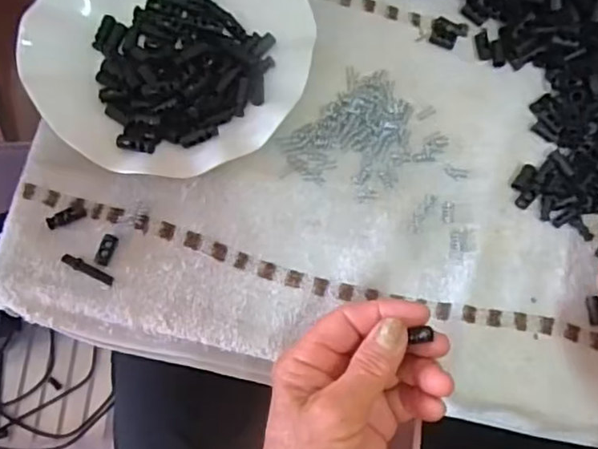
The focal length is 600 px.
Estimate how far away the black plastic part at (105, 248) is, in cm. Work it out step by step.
Opposite edges: (113, 234), (99, 265)
Physical size ≈ 2.1 cm
Size in the image = √((113 - 99)² + (265 - 234)²) = 34 px
Distance = focal length · physical size / size in the image = 600 · 2.1 / 34 = 37.1 cm
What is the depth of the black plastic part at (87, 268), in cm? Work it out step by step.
Opposite edges: (61, 256), (113, 282)
Physical size ≈ 3.6 cm
Size in the image = √((113 - 61)² + (282 - 256)²) = 58 px
Distance = focal length · physical size / size in the image = 600 · 3.6 / 58 = 37.2 cm
